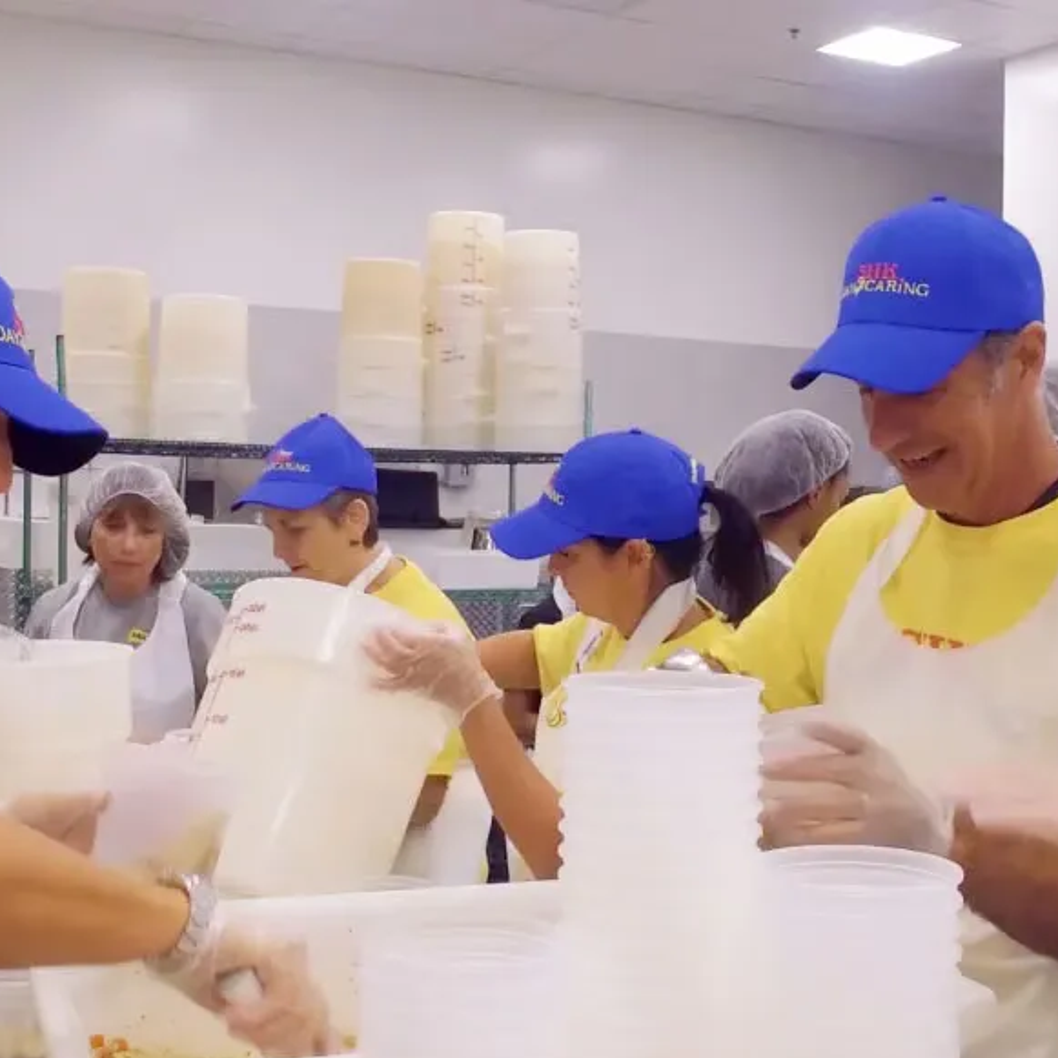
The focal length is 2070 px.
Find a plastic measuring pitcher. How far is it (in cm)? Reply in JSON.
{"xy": [310, 738], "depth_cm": 204.5}
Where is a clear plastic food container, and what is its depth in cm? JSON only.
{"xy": [8, 1055], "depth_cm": 177.6}
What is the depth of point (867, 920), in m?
1.26
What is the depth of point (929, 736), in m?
1.99
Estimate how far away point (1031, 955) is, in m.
1.86
